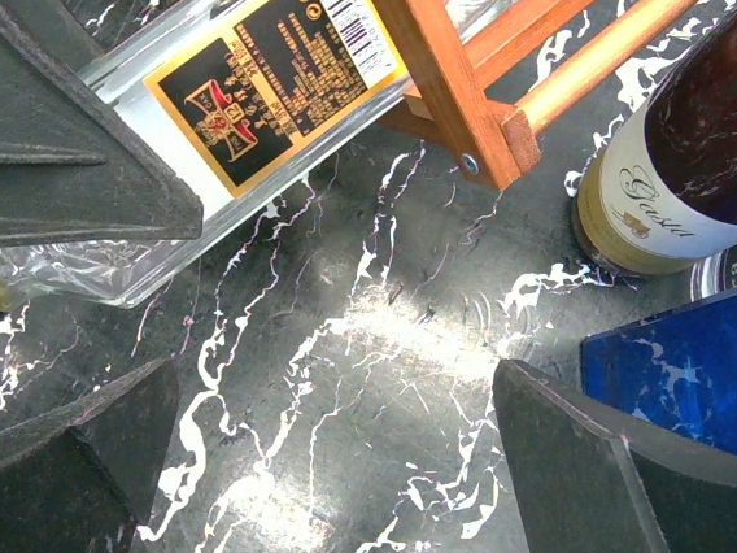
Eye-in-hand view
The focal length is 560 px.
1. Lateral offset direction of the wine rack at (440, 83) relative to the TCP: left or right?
right
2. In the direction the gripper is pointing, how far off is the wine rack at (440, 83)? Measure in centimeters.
6.1
